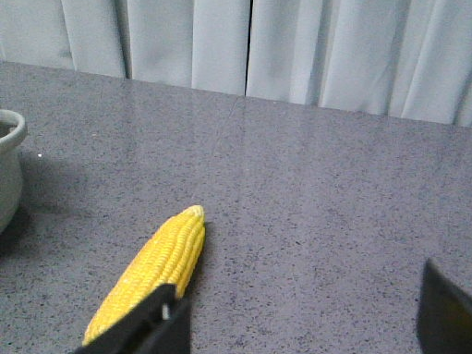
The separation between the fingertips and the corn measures 27.0 cm.
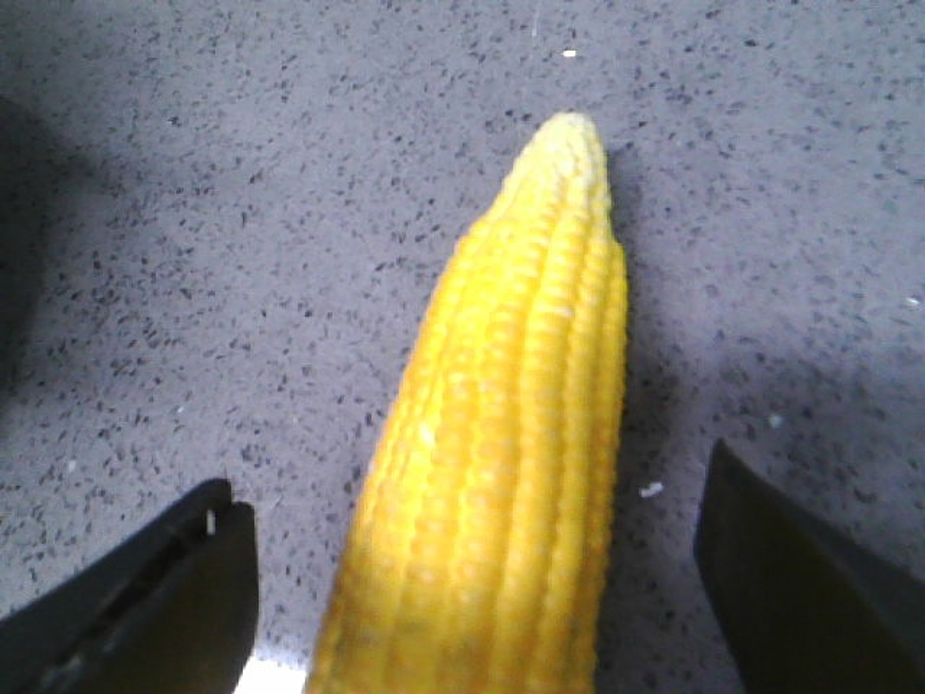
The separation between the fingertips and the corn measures 0.9 cm.
